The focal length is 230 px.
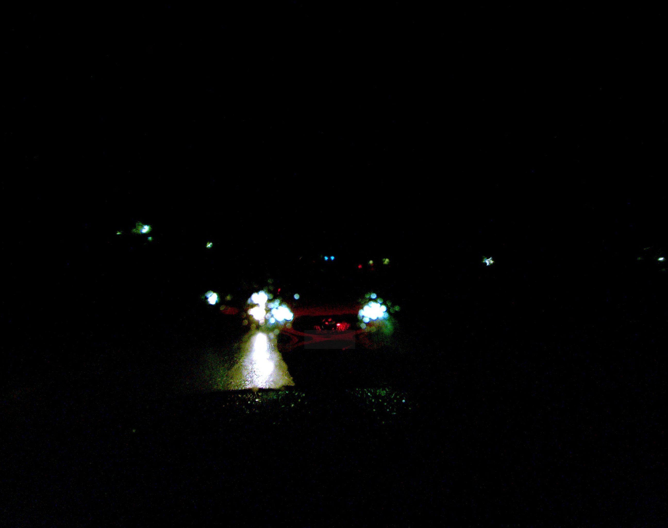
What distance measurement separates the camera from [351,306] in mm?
3770

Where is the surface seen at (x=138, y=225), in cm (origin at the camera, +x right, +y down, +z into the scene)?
(-4963, -1027, 5922)

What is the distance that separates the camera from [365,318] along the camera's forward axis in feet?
11.4

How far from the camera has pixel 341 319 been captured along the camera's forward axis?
335 cm

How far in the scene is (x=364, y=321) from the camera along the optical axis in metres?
3.36

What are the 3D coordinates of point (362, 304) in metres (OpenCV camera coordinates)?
(0.46, 0.63, 3.95)

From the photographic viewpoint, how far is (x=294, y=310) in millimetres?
3693

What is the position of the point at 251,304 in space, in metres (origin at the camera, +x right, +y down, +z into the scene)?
(-2.09, 0.94, 5.87)

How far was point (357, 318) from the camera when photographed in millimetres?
3404

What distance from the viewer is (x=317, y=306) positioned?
372 cm

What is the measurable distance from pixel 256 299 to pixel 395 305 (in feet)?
17.4

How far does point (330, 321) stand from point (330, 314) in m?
0.19

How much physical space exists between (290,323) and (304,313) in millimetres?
269

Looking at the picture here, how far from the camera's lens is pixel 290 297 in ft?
14.3

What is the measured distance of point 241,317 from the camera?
569cm
